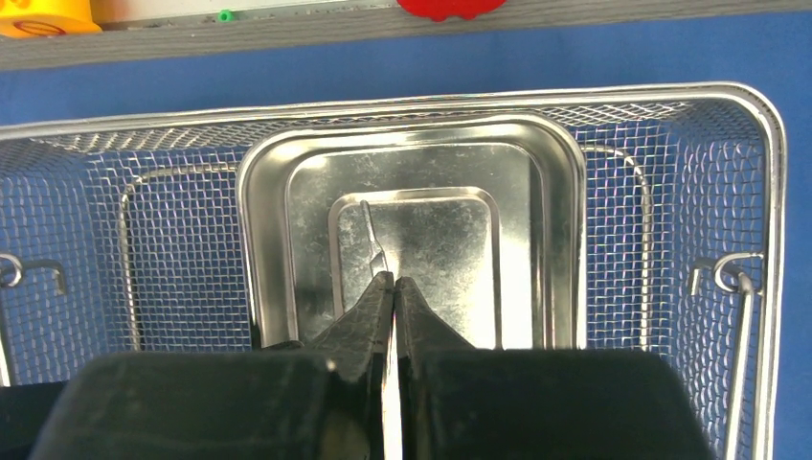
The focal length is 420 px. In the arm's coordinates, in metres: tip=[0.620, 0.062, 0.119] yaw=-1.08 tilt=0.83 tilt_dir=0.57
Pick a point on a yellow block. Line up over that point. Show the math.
Yellow block: at (43, 19)
Spot straight below the gripper: (409, 260)
Gap right in the image ~ -0.210 m
Gap up in the image ~ 0.139 m
Image right, in the arm's axes = (cos(yaw), sin(yaw)) = (cos(-1.08), sin(-1.08)) = (0.471, -0.882)
Image up, in the arm's axes = (-sin(yaw), cos(yaw)) = (0.882, 0.471)
Move = gap right * image right + gap up * image up = -0.210 * (0.471, -0.882) + 0.139 * (0.882, 0.471) = (0.024, 0.251) m
Goal = tip + move = (0.620, 0.062) + (0.024, 0.251) = (0.644, 0.313) m
Distance to move = sqrt(0.024**2 + 0.251**2) = 0.252 m
Lined up to begin with (within 0.02 m)? 0.252 >= 0.02, so no
